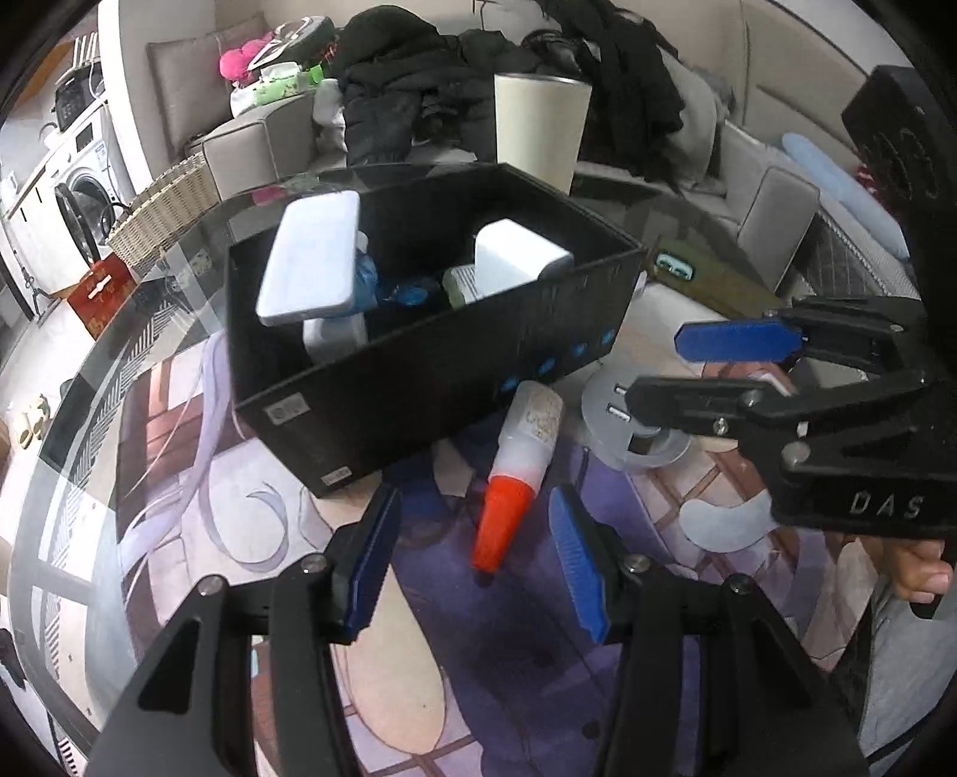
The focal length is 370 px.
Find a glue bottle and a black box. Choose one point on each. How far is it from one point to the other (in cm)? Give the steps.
Glue bottle: pixel (515, 473), depth ≈ 14.1 cm
Black box: pixel (419, 359), depth ≈ 12.2 cm
Gap in the image plane ≈ 5.4 cm
Depth gap = 14.1 - 12.2 = 1.9 cm
Total distance = √(gap in the image plane² + depth gap²) = √(5.4² + 1.9²) = 5.7 cm
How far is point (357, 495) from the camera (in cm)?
15.4
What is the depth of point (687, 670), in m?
0.105
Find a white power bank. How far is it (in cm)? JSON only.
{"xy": [311, 257], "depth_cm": 13.5}
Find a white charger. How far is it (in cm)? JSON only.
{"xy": [521, 257], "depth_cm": 15.6}
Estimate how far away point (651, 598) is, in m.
0.062
